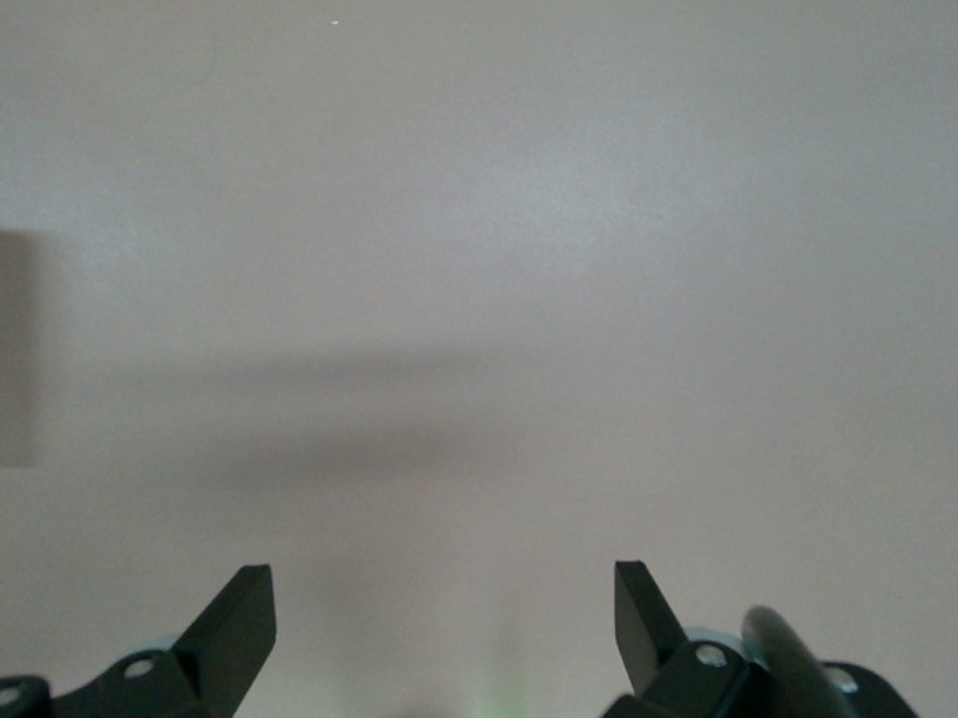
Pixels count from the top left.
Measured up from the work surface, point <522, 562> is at 0.0 cm.
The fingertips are 45.0 cm off the work surface.
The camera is 60.3 cm above the work surface.
